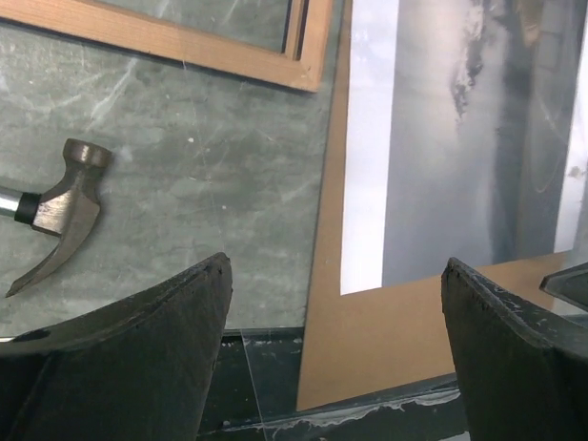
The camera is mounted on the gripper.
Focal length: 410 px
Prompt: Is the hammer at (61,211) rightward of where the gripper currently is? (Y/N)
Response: N

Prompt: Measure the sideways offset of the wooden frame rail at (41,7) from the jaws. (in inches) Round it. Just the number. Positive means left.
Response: 5

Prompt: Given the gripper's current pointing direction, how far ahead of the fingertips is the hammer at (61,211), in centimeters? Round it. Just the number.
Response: 4

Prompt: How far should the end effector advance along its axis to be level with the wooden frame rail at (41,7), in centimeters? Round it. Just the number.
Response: 10

